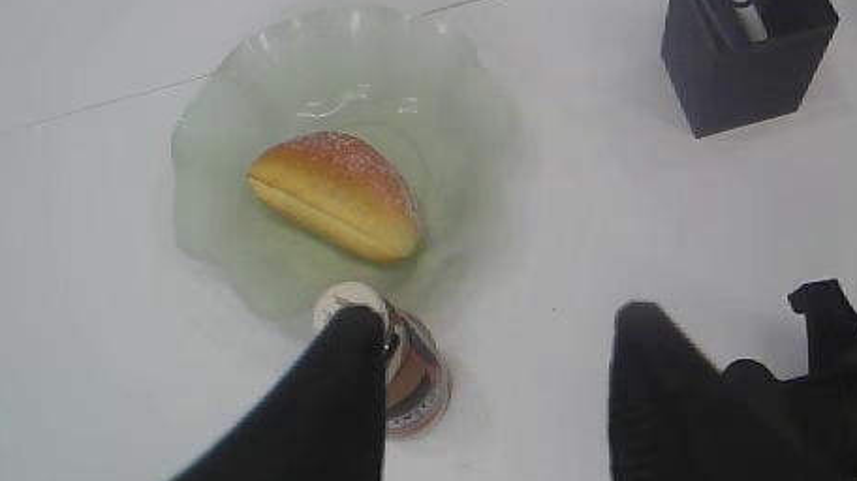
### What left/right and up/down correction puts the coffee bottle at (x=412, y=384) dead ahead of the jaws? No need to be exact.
0.04 m to the left; 0.21 m down

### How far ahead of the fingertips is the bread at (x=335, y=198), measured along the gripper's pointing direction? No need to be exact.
~0.39 m

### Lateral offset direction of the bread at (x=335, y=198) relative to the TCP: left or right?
left

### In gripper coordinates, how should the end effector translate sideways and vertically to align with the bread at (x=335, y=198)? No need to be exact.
0.09 m to the left; 0.16 m down

